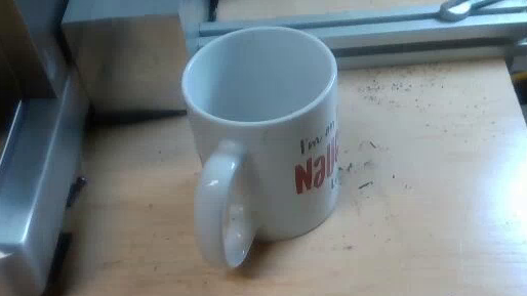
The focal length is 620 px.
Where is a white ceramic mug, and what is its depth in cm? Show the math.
Location: (260, 85)
Edge pixels: (255, 27), (274, 240)
Apparent size = √((274 − 255)² + (240 − 27)²) = 214 px
Physical size ≈ 12.4 cm
Distance from the camera = focal length × physical size / apparent size = 620 × 12.4 / 214 = 35.9 cm
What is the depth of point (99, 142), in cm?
46.2
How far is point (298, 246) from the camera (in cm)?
38.3
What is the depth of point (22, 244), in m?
0.341
